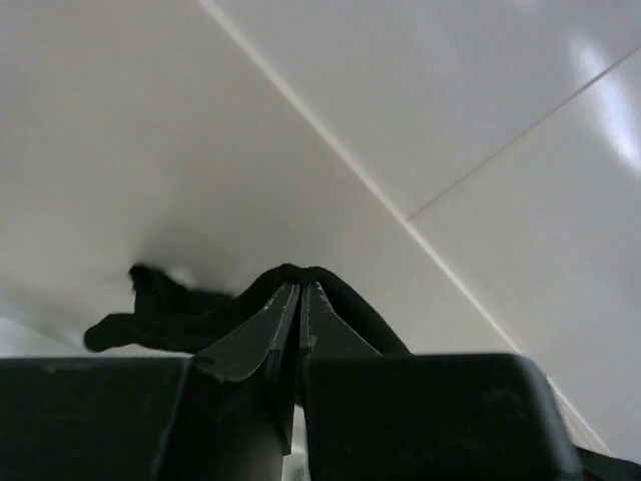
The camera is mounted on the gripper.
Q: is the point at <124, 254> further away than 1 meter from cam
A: nope
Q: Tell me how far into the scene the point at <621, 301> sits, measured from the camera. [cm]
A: about 80.8 centimeters
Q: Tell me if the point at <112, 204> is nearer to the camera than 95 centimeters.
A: yep
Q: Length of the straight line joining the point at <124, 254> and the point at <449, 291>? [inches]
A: about 22.6 inches
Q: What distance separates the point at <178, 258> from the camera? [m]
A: about 0.629 meters
